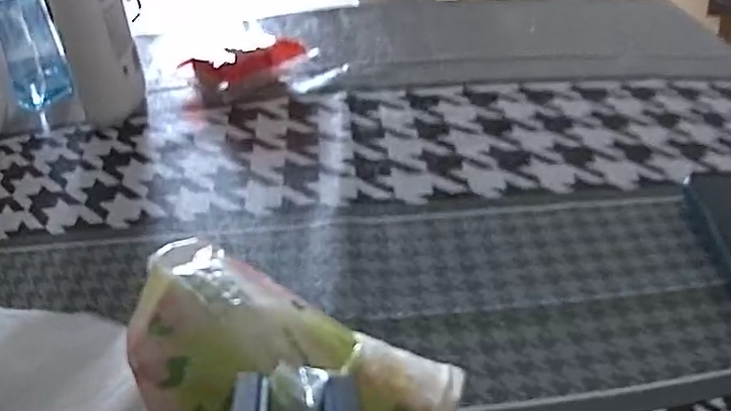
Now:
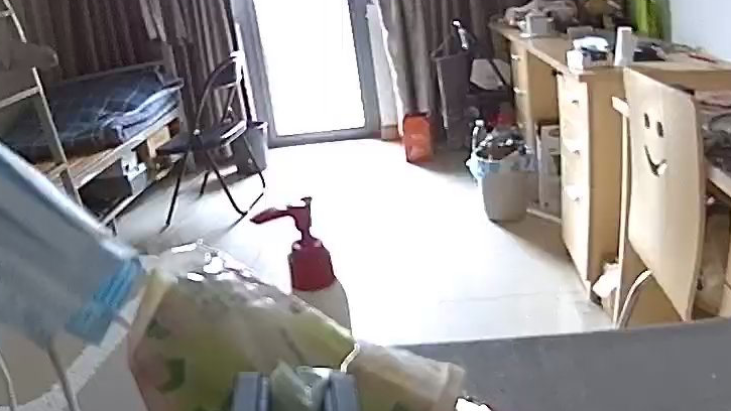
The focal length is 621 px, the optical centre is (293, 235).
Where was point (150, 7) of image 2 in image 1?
out of view
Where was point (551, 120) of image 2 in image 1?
out of view
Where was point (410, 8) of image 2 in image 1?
out of view
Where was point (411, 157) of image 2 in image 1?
out of view
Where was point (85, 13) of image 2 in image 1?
out of view
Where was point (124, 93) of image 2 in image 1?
out of view
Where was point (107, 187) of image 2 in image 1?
out of view
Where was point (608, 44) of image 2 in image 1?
out of view
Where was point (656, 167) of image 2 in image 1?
out of view
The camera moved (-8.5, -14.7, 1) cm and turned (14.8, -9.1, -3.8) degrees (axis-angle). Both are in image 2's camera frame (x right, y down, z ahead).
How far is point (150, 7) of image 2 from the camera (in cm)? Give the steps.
In image 1: out of view, so can't triangulate
Depth by eye ~ 334.0 cm
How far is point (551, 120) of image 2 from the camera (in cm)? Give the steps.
In image 1: out of view, so can't triangulate
Depth by eye ~ 244.6 cm
